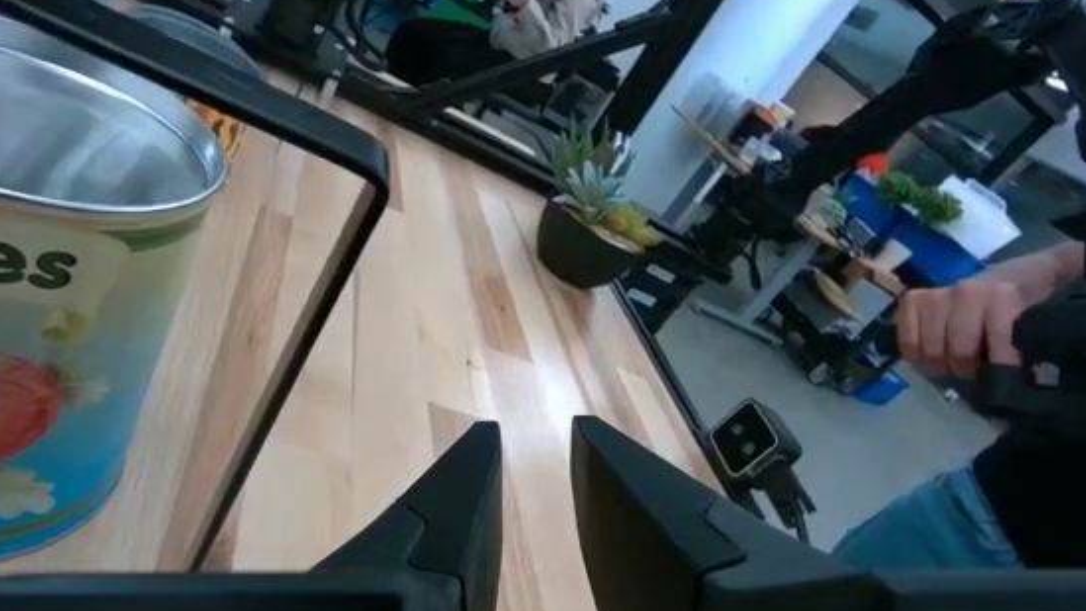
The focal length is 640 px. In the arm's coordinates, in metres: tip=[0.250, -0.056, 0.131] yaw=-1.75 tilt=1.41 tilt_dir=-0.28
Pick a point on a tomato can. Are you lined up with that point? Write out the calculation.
Tomato can: pixel (30, 169)
Spot straight below the gripper: below the image
Gap right in the image ≈ -0.096 m
Gap up in the image ≈ 0.025 m
Image right, in the arm's axes = (cos(yaw), sin(yaw)) = (cos(-1.75), sin(-1.75)) = (-0.178, -0.984)
Image up, in the arm's axes = (-sin(yaw), cos(yaw)) = (0.984, -0.178)
Move = gap right * image right + gap up * image up = -0.096 * (-0.178, -0.984) + 0.025 * (0.984, -0.178) = (0.042, 0.090) m
New position = tip + move = (0.250, -0.056) + (0.042, 0.090) = (0.292, 0.034) m
Length of the move = sqrt(0.042^2 + 0.090^2) = 0.099 m
Lined up (within 0.02 m)? 0.099 >= 0.02, so no
